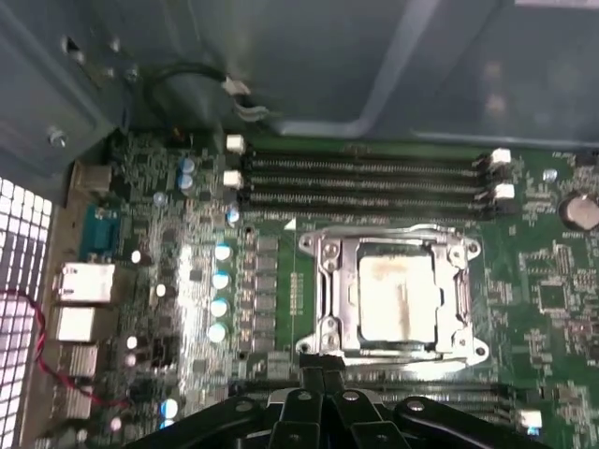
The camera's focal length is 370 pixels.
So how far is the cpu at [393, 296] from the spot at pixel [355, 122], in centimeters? 9.9 cm.
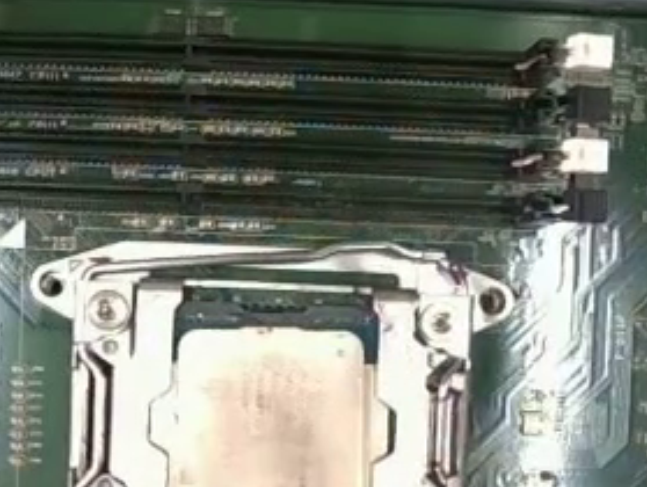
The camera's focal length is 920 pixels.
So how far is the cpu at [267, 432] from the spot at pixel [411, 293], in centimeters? 4.2 cm.
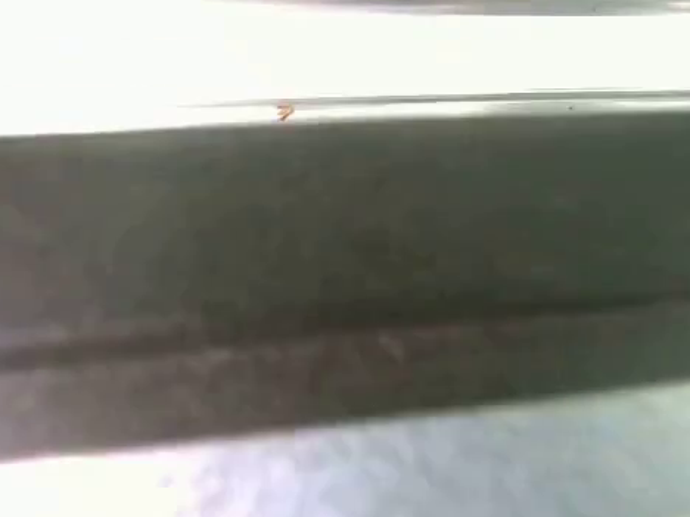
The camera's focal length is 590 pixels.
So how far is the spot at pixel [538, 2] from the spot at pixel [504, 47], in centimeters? 2.4 cm.
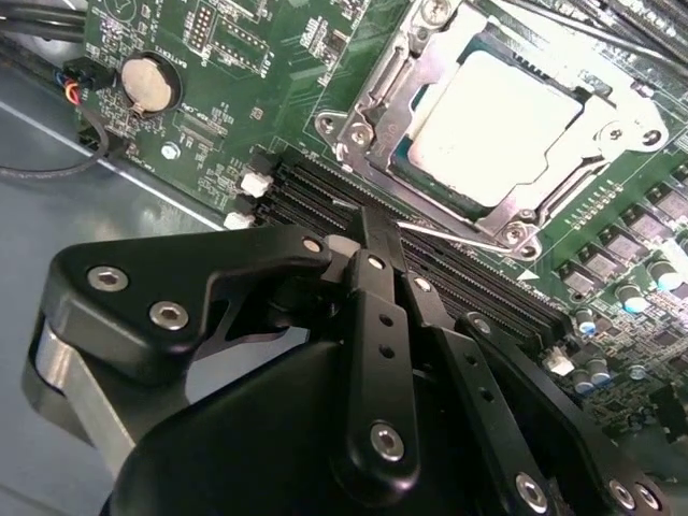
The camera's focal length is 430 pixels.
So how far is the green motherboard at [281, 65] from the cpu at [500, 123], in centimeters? 7.9 cm.
